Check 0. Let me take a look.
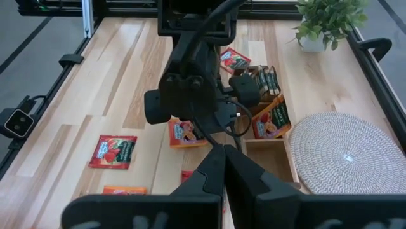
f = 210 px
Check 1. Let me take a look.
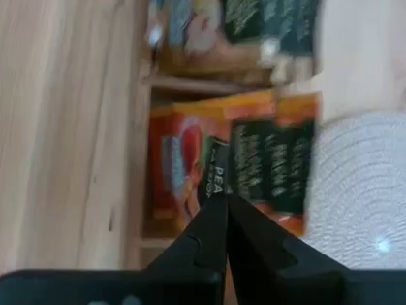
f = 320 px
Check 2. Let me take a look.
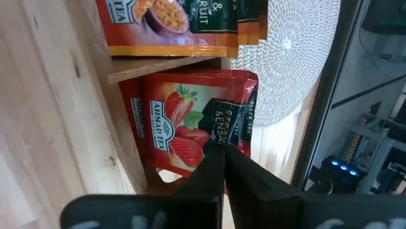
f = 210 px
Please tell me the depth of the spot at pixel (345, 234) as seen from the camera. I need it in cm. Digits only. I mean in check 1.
23.0
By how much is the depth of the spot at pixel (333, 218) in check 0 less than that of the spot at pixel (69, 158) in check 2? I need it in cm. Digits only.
10.7
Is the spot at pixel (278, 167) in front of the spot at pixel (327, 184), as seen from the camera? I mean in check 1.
yes
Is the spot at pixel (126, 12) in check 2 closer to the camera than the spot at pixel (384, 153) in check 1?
yes
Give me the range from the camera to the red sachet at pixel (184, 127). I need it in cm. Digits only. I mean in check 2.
12.0
